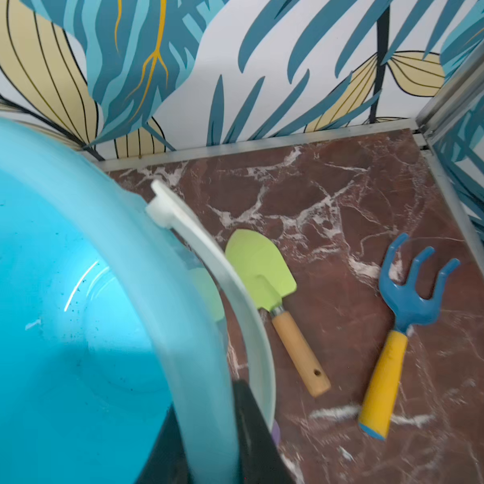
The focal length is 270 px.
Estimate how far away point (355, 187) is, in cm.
38.5
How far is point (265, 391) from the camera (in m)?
0.111
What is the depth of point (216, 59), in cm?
31.4
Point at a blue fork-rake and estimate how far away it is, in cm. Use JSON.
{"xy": [413, 309], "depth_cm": 31.8}
